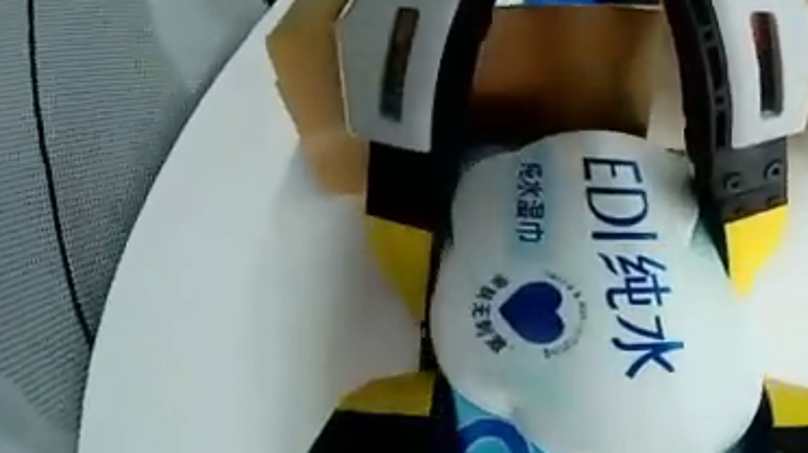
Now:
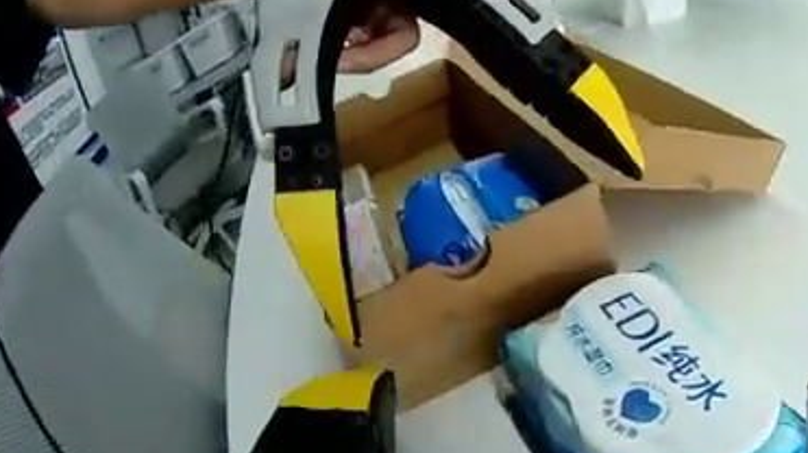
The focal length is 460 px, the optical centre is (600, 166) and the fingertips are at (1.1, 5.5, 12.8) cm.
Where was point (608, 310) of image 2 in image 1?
[591, 168]
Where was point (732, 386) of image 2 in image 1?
[689, 365]
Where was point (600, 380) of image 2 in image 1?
[512, 245]
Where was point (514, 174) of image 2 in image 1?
out of view
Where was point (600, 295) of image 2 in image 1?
[595, 147]
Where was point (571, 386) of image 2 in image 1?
[468, 233]
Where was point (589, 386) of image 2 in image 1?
[491, 246]
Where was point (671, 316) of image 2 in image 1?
[669, 219]
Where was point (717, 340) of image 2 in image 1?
[713, 287]
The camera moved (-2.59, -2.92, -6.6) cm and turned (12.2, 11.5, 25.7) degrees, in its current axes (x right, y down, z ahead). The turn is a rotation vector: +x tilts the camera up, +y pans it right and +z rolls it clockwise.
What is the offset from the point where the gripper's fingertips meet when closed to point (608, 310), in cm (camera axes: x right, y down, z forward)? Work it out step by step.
In image 1: (591, 168)
Lens distortion: small
Corrected for the turn = (591, 168) rotated by (-12.2, -11.5, -25.7) degrees = (523, 291)
Parallax in x = 523 - 608 = -85 px
Pixels from centre = 523 - 600 = -77 px
Depth = (focal length * move right - pixels from centre * move ahead) / parallax = (460 * (-2.59) - (-77) * (-6.6)) / (-85) = (-1191.4 - 508.2) / (-85) = -1699.6 / (-85) = 20.0 cm
Right of the camera ~ 0.4 cm
Down from the camera ~ 6.5 cm
Offset = (right, down, depth) - fingertips = (0.4, 6.5, 20.0) - (1.1, 5.5, 12.8) = (-0.7, 1.0, 7.2) cm
Would closing now pinch that exact spot? no
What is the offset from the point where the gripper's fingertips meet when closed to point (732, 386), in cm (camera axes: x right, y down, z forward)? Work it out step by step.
In image 1: (689, 365)
Lens distortion: too large to triangulate
Depth ~ 15.1 cm
Right of the camera ~ 4.9 cm
Down from the camera ~ 8.1 cm
Offset = (right, down, depth) - fingertips = (4.9, 8.1, 15.1) - (1.1, 5.5, 12.8) = (3.8, 2.6, 2.3) cm
Would closing now pinch that exact spot? no
